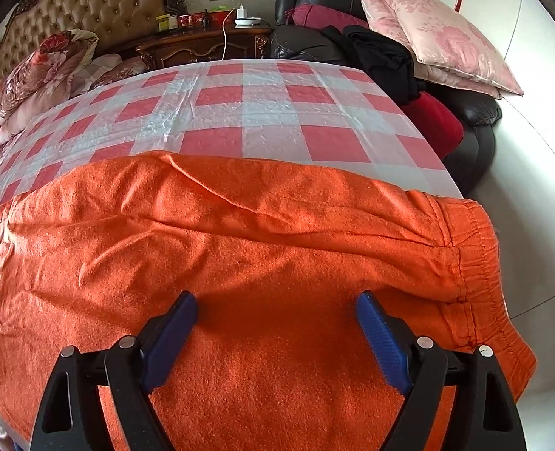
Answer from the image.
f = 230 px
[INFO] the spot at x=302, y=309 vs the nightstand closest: The spot at x=302, y=309
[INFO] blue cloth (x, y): Not in view
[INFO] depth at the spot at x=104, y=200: 12 centimeters
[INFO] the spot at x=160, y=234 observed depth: 12 centimeters
